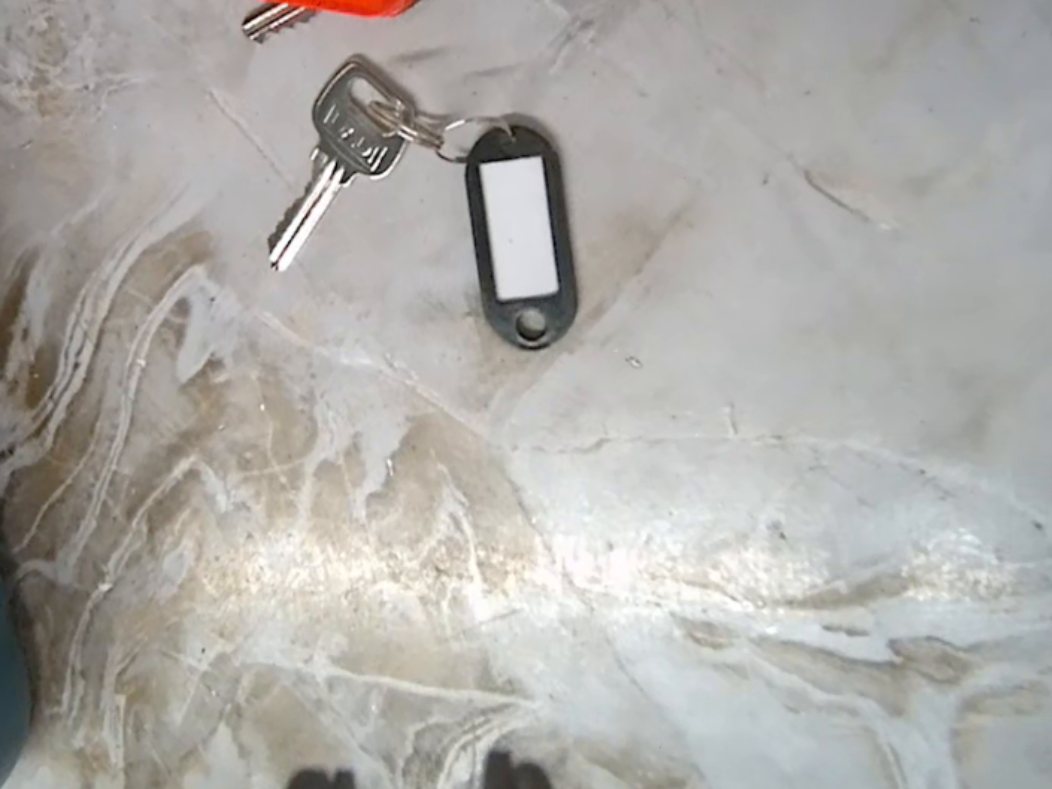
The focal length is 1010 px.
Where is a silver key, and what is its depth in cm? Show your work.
Pixel: (357, 149)
Edge pixels: (267, 240), (392, 84)
Size in the image = √((392 - 267)² + (240 - 84)²) = 200 px
Real size ≈ 4.9 cm
Distance = focal length × real size / size in the image = 1010 × 4.9 / 200 = 24.7 cm
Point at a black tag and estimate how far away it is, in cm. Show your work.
Pixel: (515, 167)
Edge pixels: (505, 122), (536, 350)
Size in the image = √((536 - 505)² + (350 - 122)²) = 230 px
Real size ≈ 4.9 cm
Distance = focal length × real size / size in the image = 1010 × 4.9 / 230 = 21.5 cm
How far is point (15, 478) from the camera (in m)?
0.292
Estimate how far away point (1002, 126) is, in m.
0.195
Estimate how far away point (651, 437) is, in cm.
22.8
